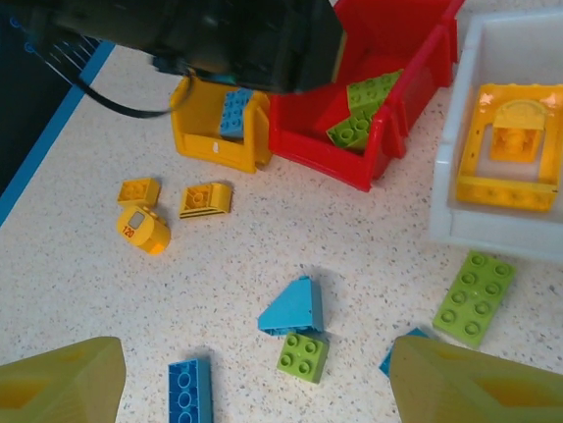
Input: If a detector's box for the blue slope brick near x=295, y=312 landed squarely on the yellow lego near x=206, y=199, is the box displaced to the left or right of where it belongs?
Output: left
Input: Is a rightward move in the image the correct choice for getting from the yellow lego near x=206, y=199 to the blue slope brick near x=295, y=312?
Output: yes
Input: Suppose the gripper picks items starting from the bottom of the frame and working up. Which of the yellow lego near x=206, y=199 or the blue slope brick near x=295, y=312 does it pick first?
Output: the blue slope brick
